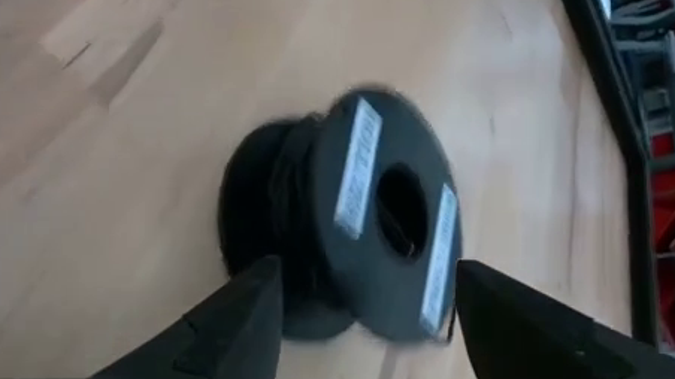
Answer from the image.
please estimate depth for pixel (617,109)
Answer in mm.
roughly 542mm
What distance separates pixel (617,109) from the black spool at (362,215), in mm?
roughly 537mm
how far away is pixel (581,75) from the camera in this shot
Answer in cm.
roughly 47.8cm
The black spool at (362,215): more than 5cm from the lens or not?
yes
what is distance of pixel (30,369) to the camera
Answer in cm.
roughly 8.4cm
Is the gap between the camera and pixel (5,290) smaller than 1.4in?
no
